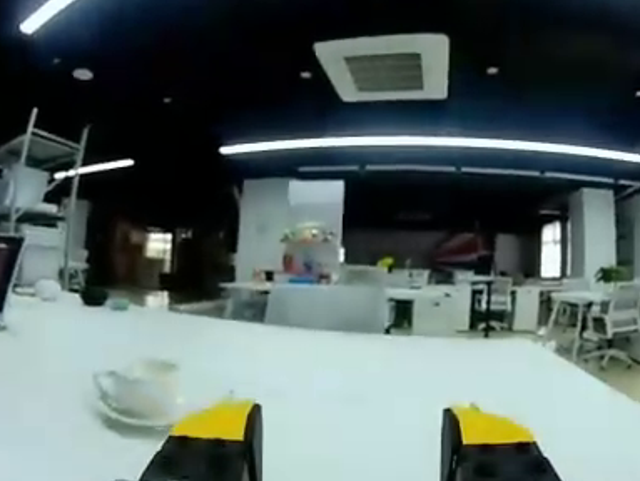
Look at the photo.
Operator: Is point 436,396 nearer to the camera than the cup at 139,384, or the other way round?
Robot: cup at 139,384
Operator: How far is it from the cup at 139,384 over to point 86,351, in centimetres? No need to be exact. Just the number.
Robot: 40
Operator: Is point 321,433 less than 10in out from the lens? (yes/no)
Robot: No.
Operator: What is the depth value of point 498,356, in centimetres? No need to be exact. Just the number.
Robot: 78
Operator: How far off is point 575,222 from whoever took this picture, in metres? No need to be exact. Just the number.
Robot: 4.86
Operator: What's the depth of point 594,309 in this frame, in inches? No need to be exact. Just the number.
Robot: 115
